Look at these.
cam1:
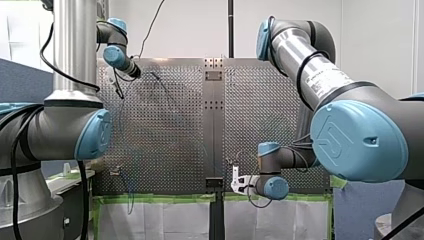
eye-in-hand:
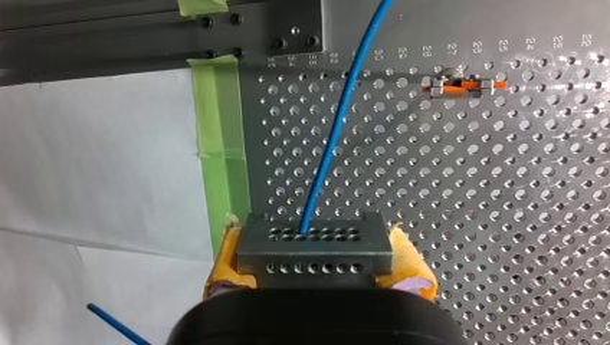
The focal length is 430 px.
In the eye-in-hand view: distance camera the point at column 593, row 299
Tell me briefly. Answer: 0.38 m from the camera.
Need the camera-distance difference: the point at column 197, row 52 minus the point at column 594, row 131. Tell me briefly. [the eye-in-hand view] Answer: 0.07 m farther.
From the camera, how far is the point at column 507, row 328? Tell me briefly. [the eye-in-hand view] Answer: About 0.41 m from the camera.
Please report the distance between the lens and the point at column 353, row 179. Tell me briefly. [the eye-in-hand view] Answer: Looks like 0.41 m.
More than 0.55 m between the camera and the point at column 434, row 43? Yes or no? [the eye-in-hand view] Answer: no
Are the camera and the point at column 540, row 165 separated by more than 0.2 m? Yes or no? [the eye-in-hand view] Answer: yes
